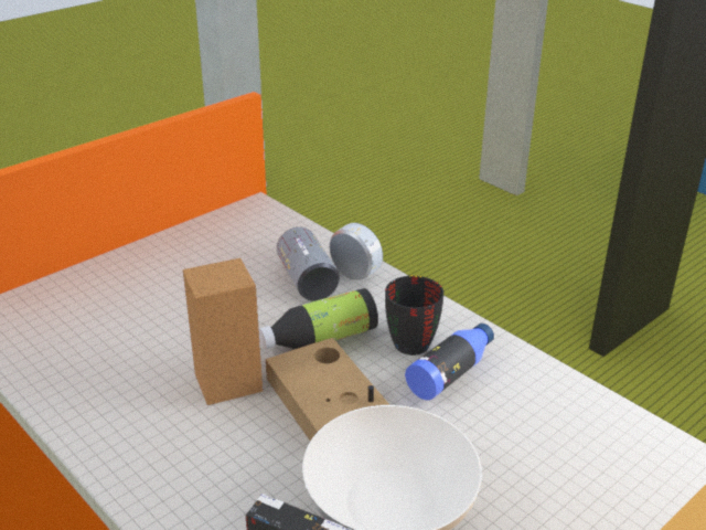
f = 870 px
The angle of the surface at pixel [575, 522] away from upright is 90°.
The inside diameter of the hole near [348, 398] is 2.3 centimetres.
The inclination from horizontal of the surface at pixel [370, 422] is 64°.
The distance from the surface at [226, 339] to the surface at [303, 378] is 11.3 centimetres.
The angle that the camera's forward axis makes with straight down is 58°.
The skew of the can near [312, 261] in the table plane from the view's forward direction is 20°.
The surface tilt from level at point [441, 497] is 33°.
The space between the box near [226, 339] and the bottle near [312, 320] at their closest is 2.2 centimetres.
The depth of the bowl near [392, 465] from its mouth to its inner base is 5.7 centimetres.
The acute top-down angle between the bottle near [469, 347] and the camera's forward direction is 42°.
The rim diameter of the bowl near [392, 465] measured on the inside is 19.1 centimetres.
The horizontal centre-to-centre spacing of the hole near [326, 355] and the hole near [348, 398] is 8.9 centimetres.
